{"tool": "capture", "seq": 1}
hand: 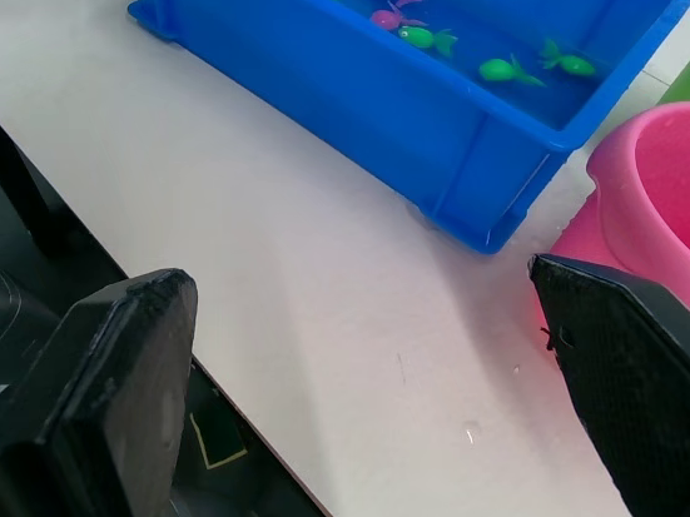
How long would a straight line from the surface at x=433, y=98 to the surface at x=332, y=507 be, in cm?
about 17.7 cm
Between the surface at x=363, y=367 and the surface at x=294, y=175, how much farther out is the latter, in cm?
about 5.1 cm
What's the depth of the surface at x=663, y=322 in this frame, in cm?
about 6.7 cm
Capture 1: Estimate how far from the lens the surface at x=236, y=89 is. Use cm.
about 30.8 cm
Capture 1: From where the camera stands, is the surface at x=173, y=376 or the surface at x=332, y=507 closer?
the surface at x=173, y=376
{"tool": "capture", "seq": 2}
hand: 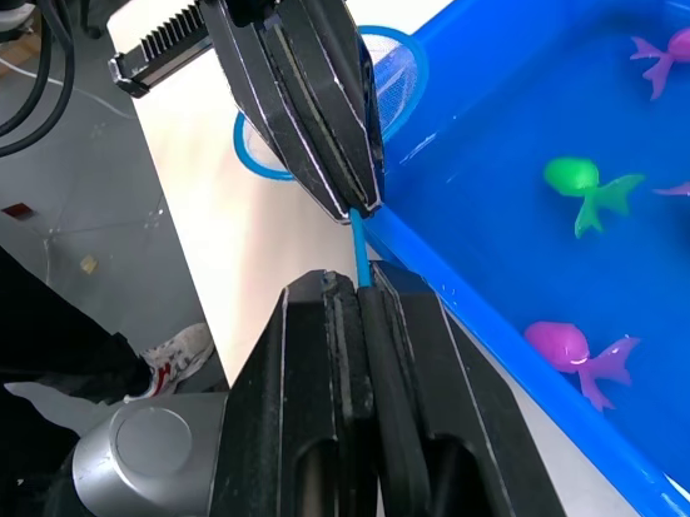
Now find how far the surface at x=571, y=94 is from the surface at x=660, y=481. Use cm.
about 18.9 cm
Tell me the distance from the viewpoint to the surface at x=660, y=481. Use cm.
about 12.4 cm
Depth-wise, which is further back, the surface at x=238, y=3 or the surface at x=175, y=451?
the surface at x=175, y=451
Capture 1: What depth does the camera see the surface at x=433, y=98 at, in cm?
about 21.8 cm
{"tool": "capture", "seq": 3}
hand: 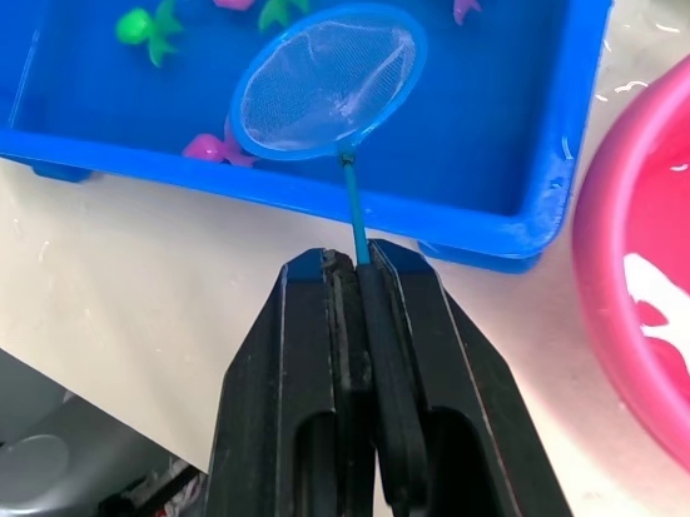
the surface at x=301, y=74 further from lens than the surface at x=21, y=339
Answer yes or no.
no
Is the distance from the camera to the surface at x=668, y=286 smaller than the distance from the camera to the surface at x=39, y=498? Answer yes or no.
yes
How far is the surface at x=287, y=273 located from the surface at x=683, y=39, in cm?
about 19.1 cm
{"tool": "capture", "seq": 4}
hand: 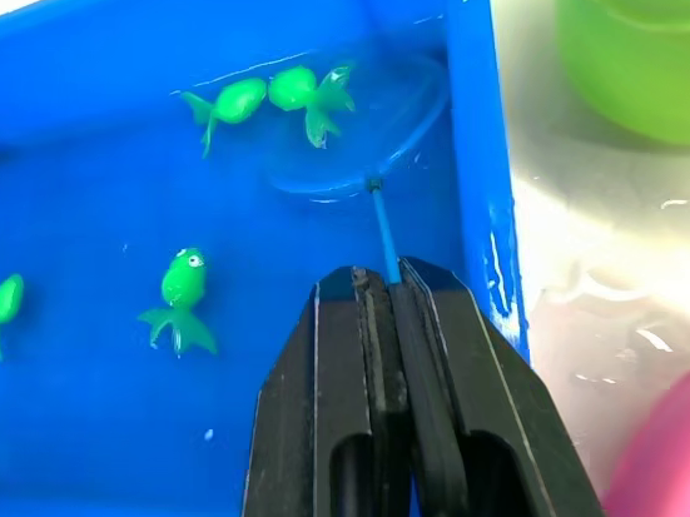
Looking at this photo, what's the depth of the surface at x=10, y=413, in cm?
about 20.1 cm
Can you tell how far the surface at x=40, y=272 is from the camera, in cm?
about 21.5 cm
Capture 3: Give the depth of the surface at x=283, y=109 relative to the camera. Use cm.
about 17.7 cm
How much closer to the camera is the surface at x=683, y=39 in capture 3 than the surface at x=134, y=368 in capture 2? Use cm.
76.4 cm
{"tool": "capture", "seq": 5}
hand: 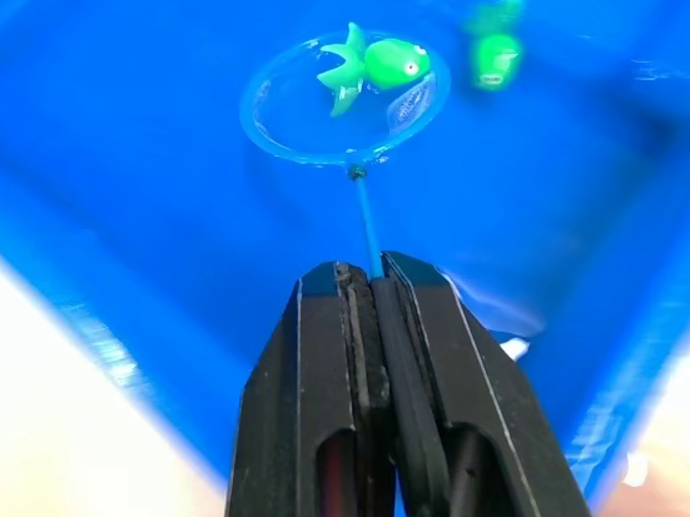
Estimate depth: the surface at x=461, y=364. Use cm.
about 6.3 cm
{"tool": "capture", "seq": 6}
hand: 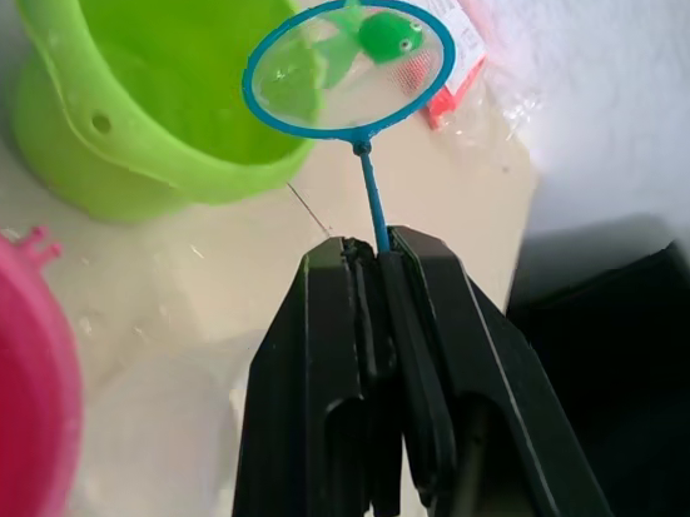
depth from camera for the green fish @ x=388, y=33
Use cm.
about 17.4 cm
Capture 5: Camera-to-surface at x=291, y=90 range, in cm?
about 18.1 cm
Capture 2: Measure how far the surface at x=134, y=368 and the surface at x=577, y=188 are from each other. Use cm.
about 92.5 cm
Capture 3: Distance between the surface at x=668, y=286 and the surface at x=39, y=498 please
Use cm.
about 40.4 cm
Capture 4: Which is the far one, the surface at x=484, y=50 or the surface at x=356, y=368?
the surface at x=484, y=50
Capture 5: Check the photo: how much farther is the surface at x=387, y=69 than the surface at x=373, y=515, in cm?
about 10.4 cm
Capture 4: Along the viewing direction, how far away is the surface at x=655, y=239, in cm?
about 15.9 cm
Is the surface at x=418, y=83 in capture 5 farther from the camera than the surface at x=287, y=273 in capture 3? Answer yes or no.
yes
